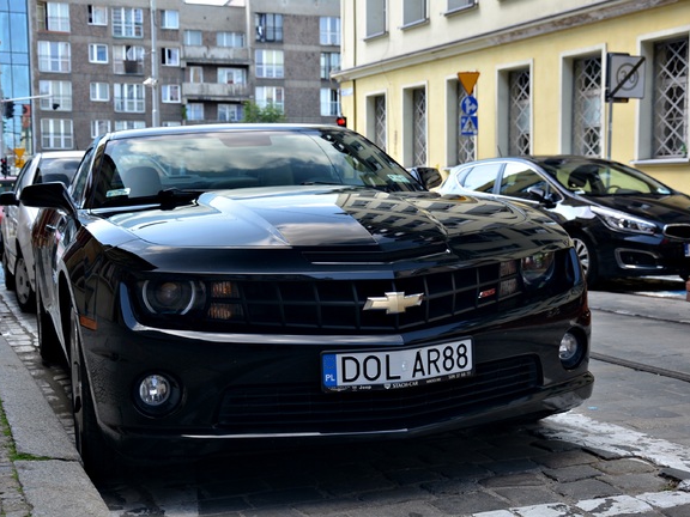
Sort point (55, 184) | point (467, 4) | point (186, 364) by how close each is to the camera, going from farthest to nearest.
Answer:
point (467, 4), point (55, 184), point (186, 364)

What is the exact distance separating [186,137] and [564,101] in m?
17.0

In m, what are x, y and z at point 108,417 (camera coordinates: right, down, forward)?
(-0.83, 0.56, 3.77)

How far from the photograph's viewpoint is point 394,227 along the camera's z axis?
401 cm

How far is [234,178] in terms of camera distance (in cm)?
521

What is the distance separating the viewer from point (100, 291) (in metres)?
3.87

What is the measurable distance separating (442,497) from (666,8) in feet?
53.0

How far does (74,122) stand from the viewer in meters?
78.3

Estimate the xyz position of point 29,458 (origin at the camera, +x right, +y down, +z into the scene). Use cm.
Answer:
(-119, 75, 405)

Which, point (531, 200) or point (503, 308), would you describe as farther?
point (531, 200)

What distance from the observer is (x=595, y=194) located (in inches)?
498

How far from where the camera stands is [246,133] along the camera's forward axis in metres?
5.67

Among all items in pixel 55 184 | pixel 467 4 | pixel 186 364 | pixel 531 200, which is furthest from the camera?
pixel 467 4

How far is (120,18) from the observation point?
79.5 m

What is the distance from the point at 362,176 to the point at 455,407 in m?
1.82

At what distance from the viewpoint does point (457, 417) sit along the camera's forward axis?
3.81m

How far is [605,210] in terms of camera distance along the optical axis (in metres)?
12.0

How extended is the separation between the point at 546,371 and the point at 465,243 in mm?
603

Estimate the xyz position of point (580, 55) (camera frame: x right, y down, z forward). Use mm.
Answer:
(4643, -4005, 21178)

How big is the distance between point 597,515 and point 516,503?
0.29 m

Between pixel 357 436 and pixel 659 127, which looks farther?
pixel 659 127

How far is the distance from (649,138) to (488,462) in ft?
51.9

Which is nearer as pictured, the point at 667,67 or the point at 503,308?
the point at 503,308
